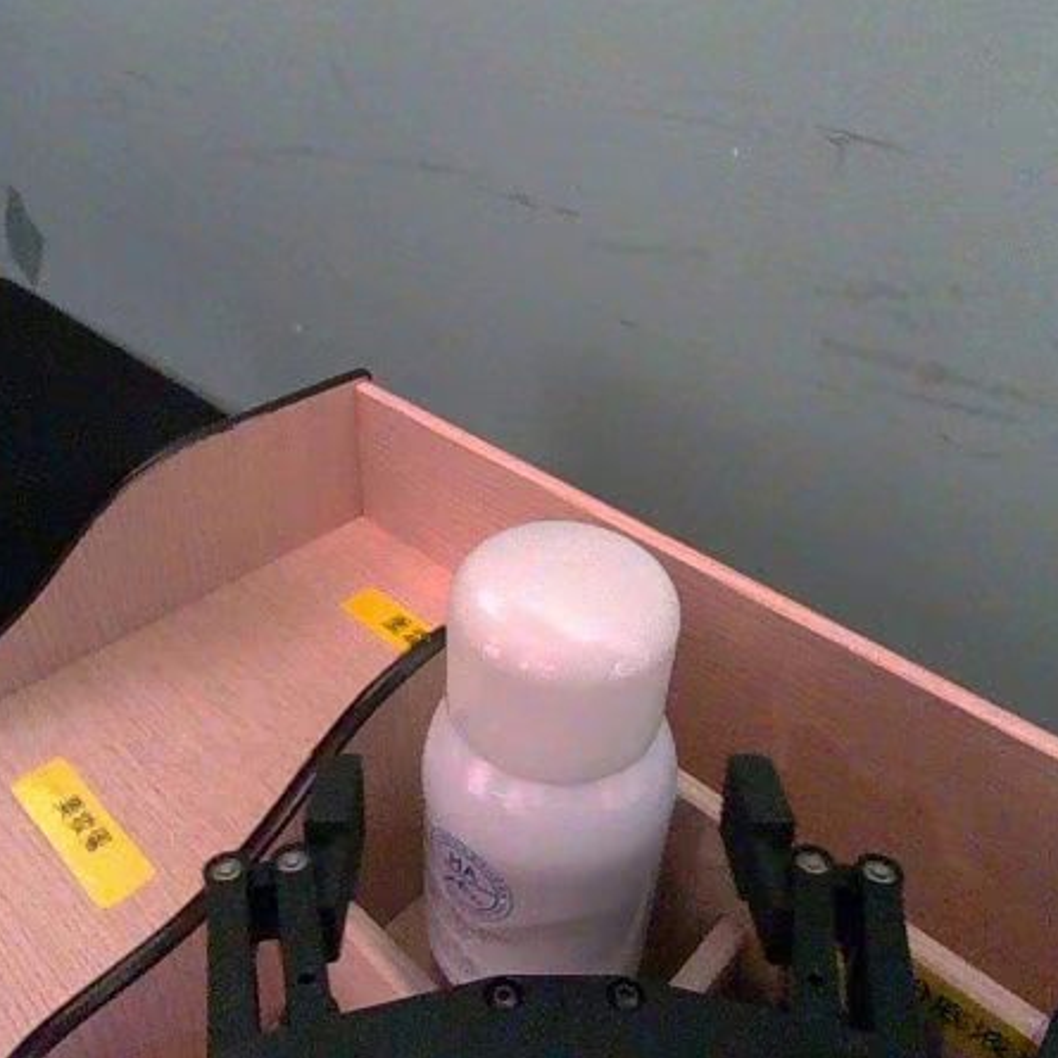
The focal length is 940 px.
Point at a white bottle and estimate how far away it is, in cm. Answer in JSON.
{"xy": [550, 750], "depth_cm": 13.9}
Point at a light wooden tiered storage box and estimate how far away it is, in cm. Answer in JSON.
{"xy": [186, 655], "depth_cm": 27.9}
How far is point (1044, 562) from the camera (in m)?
0.27
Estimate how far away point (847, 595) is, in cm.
32.4
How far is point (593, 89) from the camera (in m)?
0.31
